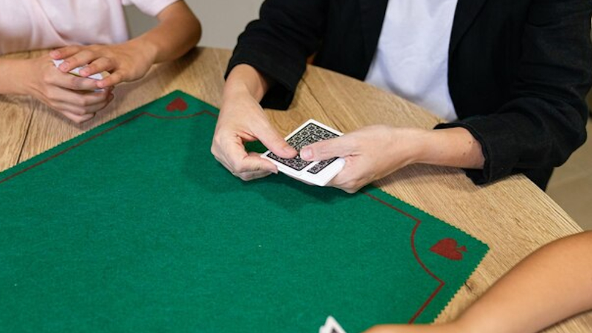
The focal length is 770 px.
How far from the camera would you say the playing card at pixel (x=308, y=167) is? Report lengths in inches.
29.1
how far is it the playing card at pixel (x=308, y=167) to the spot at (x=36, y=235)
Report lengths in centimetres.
26.1
